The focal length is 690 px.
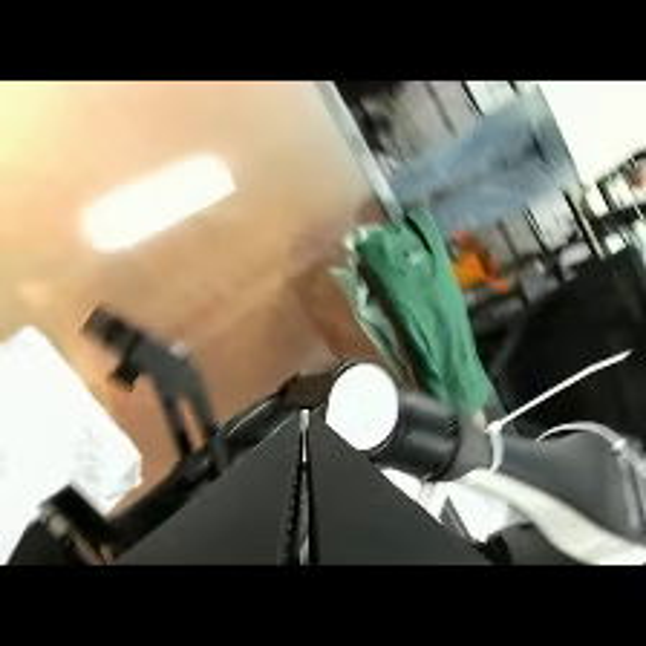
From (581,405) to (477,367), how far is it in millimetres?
734

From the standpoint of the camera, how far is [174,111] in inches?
32.25

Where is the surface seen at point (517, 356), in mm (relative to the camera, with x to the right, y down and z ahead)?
(552, 57, 1766)

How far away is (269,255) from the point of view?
0.88 meters

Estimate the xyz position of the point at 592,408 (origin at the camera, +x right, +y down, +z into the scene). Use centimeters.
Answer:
(70.6, 18.0, 167.8)

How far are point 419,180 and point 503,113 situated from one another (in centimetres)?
32.8

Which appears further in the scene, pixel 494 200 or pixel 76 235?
pixel 494 200

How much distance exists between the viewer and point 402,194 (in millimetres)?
2339

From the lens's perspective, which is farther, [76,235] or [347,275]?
[347,275]

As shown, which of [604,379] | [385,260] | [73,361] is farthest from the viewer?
[604,379]

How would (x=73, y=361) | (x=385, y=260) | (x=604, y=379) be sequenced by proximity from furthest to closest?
(x=604, y=379)
(x=385, y=260)
(x=73, y=361)

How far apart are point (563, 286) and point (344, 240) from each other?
2.948 feet

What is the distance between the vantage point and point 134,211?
2.350ft

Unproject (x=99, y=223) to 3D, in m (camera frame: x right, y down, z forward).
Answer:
(-0.196, -0.108, 0.674)

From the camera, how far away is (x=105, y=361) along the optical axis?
0.63 metres

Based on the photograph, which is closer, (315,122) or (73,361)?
(73,361)

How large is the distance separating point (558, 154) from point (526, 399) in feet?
2.96

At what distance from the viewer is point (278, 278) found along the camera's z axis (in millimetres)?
880

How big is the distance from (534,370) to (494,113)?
91.3cm

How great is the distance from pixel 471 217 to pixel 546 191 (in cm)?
24.8

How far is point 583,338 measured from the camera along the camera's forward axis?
1682mm

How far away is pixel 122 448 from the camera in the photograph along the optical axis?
0.61 meters

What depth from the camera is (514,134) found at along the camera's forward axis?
2.20m
